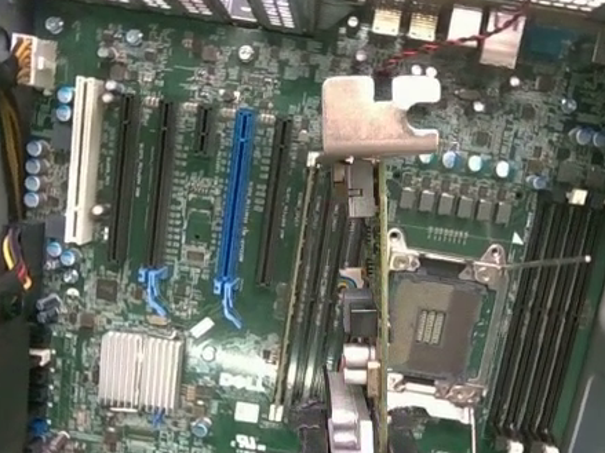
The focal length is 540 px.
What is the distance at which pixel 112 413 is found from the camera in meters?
0.31

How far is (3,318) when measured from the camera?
0.27 meters

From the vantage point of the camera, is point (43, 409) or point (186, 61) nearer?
point (186, 61)

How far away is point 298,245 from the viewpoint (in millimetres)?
292

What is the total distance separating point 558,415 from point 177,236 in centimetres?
24.0

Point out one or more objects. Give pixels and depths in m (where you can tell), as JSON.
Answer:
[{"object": "motherboard", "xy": [182, 240], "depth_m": 0.299}, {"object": "gpu", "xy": [356, 226]}]

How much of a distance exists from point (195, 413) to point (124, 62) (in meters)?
0.20

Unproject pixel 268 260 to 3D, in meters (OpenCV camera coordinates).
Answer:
(-0.018, 0.019, 0.292)

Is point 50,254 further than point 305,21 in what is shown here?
Yes

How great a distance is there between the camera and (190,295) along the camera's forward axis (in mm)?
302

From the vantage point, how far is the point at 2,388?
0.878 feet

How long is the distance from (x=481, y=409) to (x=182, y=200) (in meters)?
0.21

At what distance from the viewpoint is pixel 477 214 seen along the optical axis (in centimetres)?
28.6

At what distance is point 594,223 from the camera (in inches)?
11.18

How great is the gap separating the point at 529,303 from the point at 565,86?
117 millimetres

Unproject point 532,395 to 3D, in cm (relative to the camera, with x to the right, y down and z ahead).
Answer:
(13.0, 9.6, 29.6)

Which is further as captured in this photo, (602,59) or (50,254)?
(50,254)

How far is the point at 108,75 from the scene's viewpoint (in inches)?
11.47
